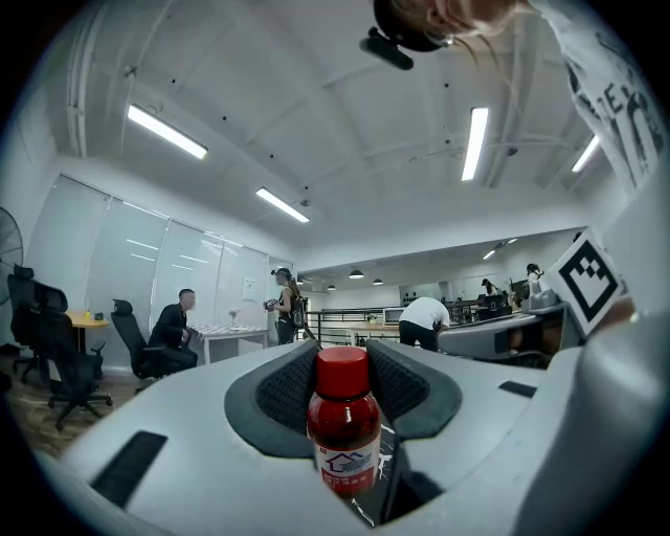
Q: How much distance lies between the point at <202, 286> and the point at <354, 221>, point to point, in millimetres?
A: Looks like 3635 mm.
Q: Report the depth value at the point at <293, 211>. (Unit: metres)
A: I'd estimate 2.835 m.
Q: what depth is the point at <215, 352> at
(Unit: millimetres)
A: The camera is 2143 mm from the point at <215, 352>.
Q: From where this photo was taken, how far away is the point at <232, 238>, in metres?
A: Depth: 2.885 m.
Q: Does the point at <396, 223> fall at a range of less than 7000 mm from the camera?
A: yes
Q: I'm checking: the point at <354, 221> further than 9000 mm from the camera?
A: no
